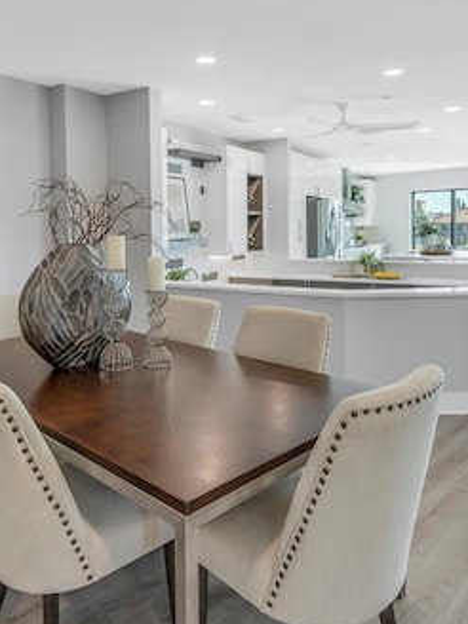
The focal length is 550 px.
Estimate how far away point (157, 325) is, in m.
2.27
